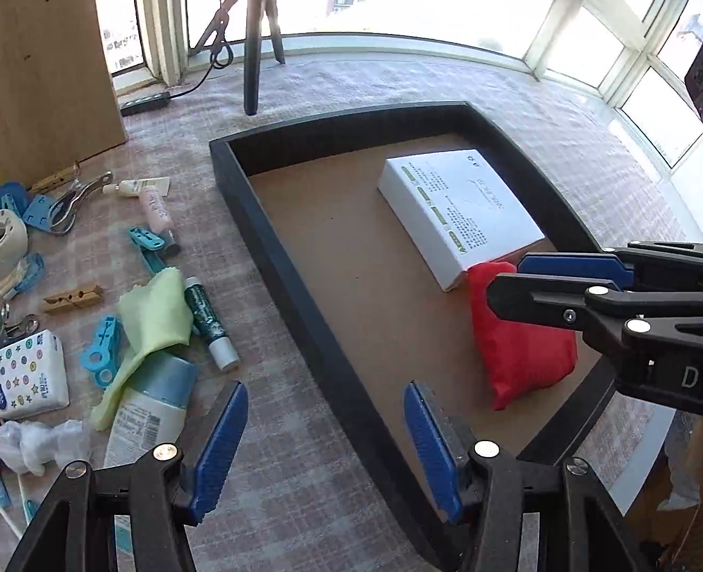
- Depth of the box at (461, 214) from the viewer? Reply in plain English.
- The box at (461, 214) lies at roughly 25.1cm from the camera.
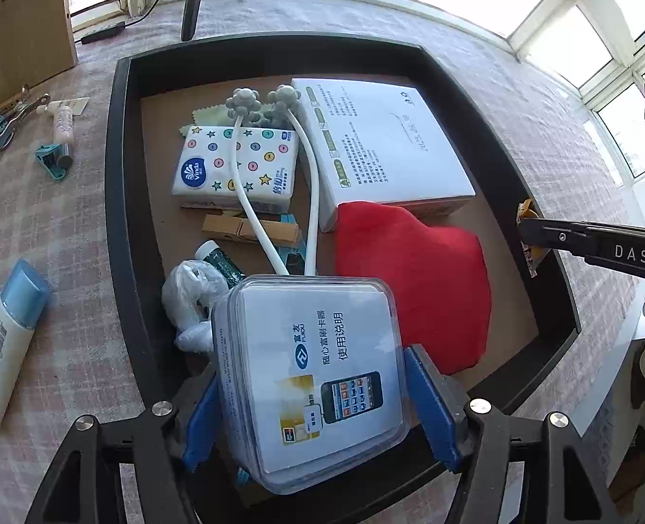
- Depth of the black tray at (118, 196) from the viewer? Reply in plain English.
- The black tray at (118, 196) lies at roughly 12.0cm from the camera.
